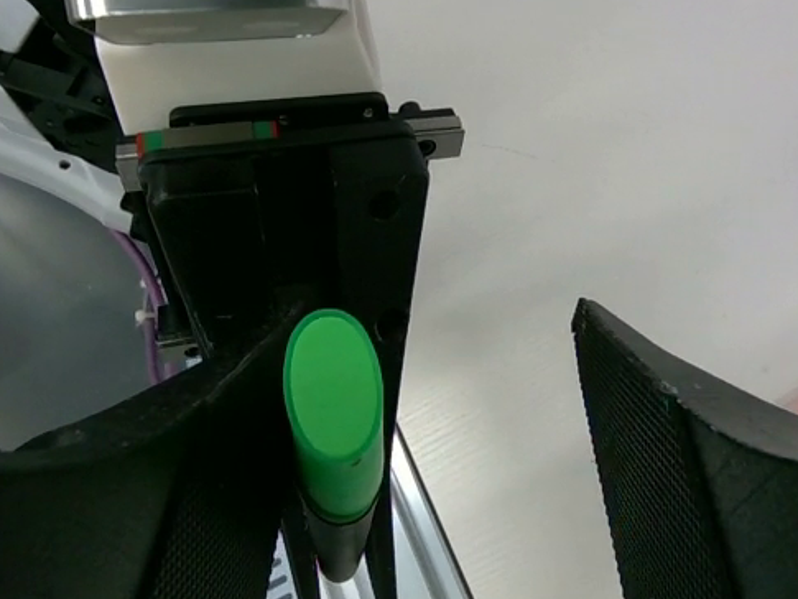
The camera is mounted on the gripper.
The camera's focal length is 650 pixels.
How far should the jaws open to grab the bright green cap at (331, 369) (meters)? Tell me briefly.
The true width of the bright green cap at (331, 369) is 0.014 meters.

